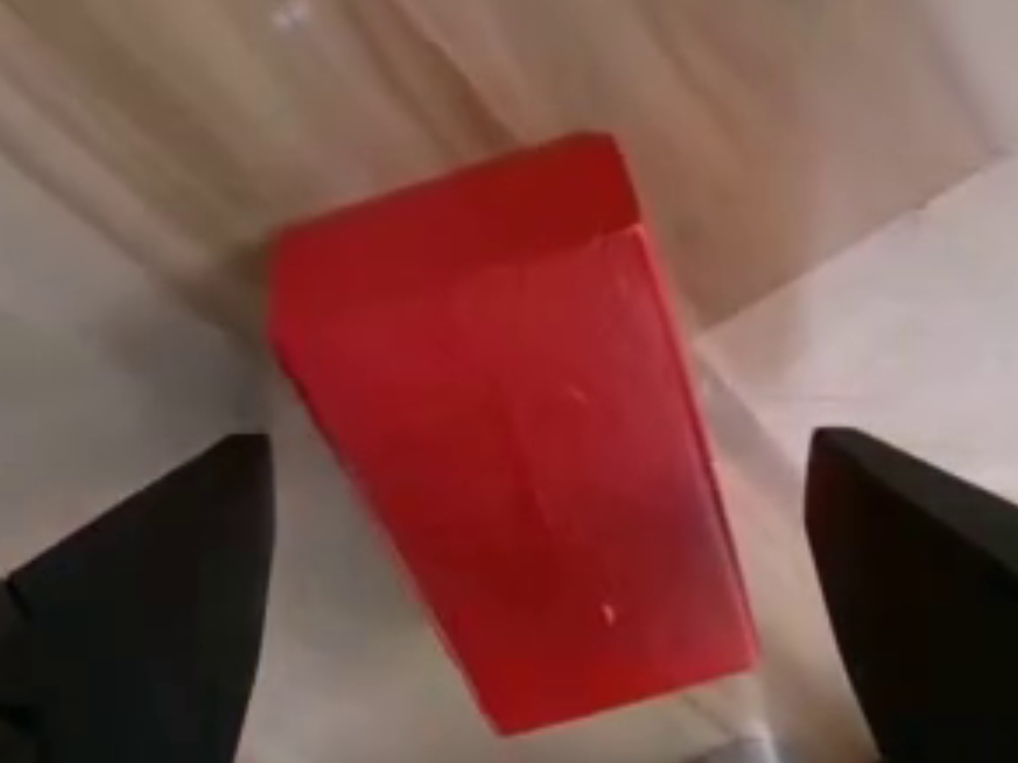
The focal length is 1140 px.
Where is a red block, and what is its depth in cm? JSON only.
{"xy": [515, 439], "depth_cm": 9.4}
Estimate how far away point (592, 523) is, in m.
0.101
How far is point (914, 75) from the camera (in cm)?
9.6
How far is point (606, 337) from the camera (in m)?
0.089
